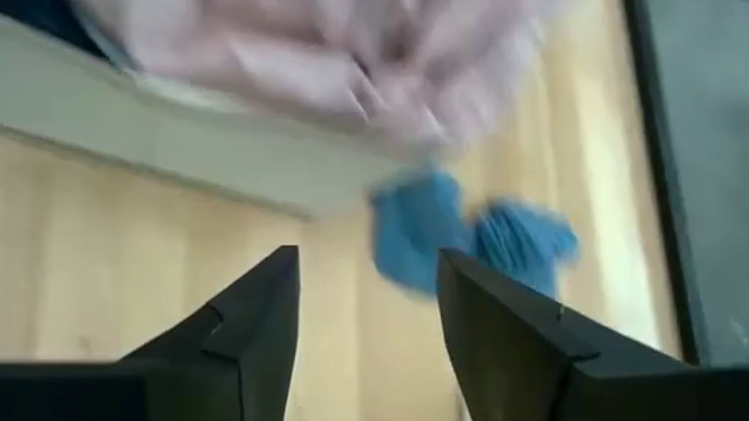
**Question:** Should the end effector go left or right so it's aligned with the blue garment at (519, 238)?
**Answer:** Right

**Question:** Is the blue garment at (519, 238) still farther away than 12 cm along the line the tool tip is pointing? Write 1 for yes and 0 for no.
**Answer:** 1

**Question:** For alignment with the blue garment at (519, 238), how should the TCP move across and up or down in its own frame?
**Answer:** 16.2 cm to the right; 12.5 cm down

